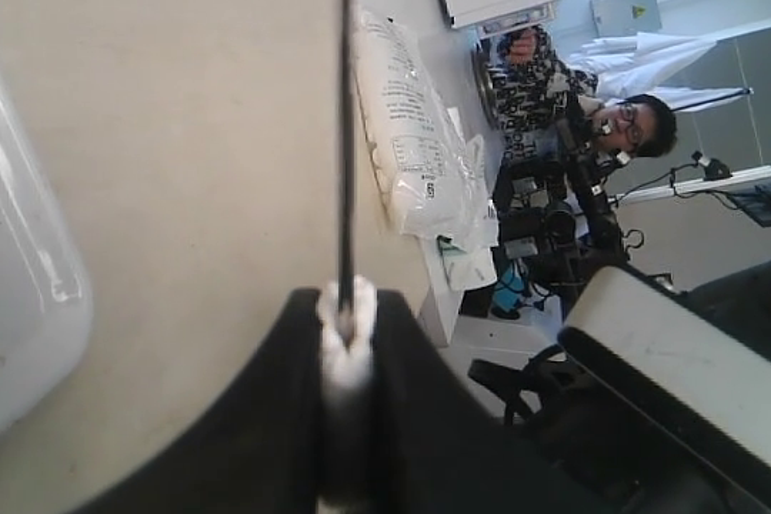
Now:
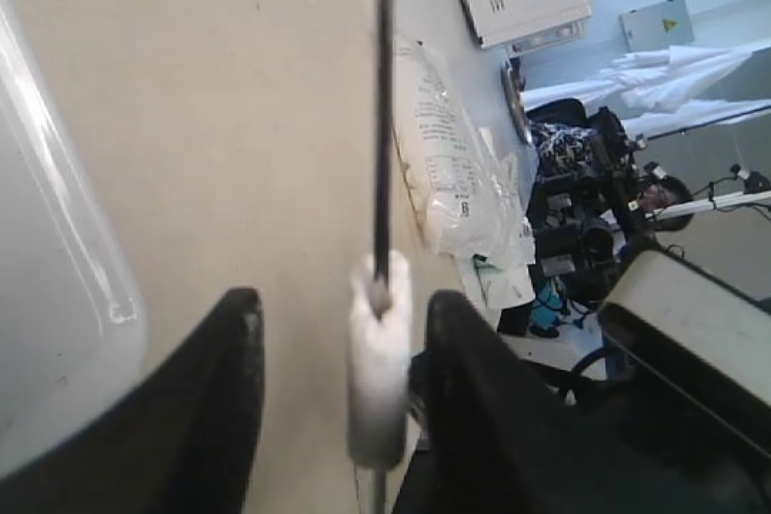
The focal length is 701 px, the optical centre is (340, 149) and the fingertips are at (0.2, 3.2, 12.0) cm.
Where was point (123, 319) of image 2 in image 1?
[66, 296]
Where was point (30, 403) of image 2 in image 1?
out of view
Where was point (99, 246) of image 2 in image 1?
[42, 219]
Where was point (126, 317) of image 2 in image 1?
[69, 295]
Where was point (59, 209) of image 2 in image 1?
out of view
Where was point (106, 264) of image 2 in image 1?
[49, 239]
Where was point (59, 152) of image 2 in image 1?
[1, 120]
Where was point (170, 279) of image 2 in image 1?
[120, 255]
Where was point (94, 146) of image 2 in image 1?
[41, 115]
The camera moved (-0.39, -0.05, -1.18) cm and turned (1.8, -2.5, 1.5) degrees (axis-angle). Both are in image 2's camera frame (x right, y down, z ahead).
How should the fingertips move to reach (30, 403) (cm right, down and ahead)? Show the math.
Same point in image 1: out of view, so can't triangulate
Depth ≈ 25.2 cm
Right of the camera ≈ -11.0 cm
Down from the camera ≈ 9.0 cm
Offset = (right, down, depth) − fingertips = (-11.0, 9.0, 25.2) − (0.2, 3.2, 12.0) = (-11.2, 5.8, 13.2) cm
Between the fingers? no
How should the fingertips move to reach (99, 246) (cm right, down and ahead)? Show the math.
Same point in image 1: (42, 219)
Lens distortion: small
With the camera's turn undone = (42, 219) rotated by (-1.8, 2.5, -1.5) degrees = (79, 247)
Disparity in x = 79 − 99 = -20 px
Pixels from centre = 79 − 340 = -261 px
Depth = (focal length × move right − pixels from centre × move ahead) / disparity = (701 × (-0.39) − (-261) × (-1.18)) / (-20) = (-273.39 − 307.98) / (-20) = -581.37 / (-20) = 29.1 cm
Right of the camera = (x − centre x) × depth / focal length = (99 − 340) × 29.1 / 701 = -10.0 cm
Down from the camera = (y − centre y) × depth / focal length = (246 − 149) × 29.1 / 701 = 4.0 cm
Offset = (right, down, depth) − fingertips = (-10.0, 4.0, 29.1) − (0.2, 3.2, 12.0) = (-10.2, 0.8, 17.1) cm
Between the fingers? no
